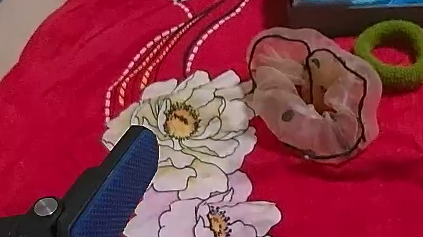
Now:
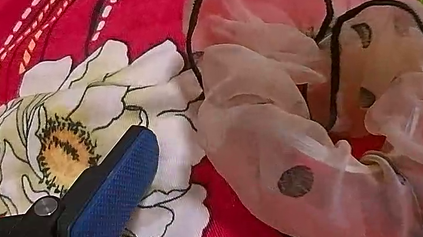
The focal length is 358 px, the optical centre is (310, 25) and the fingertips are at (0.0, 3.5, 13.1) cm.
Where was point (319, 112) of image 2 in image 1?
[304, 93]
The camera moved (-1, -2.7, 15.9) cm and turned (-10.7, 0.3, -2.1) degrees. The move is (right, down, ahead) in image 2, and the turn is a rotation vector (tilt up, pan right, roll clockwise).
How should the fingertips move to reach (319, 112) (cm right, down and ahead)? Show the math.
Same point in image 1: (304, 93)
Lens distortion: small
With the camera's turn undone = (304, 93) rotated by (10.7, -0.3, 2.1) degrees = (301, 25)
Disparity in y = 25 - 112 = -87 px
Pixels from centre = 25 - 25 = 0 px
Depth = (focal length * move down - pixels from centre * move ahead) / disparity = (358 * (-2.7) - 0 * 15.9) / (-87) = (-966.6 - 0) / (-87) = -966.6 / (-87) = 11.1 cm
Right of the camera = (x - centre x) * depth / focal length = (319 - 310) * 11.1 / 358 = 0.3 cm
Down from the camera = (y - centre y) * depth / focal length = (112 - 25) * 11.1 / 358 = 2.7 cm
Offset = (right, down, depth) - fingertips = (0.3, 2.7, 11.1) - (0.0, 3.5, 13.1) = (0.3, -0.8, -2.0) cm
Between the fingers? maybe
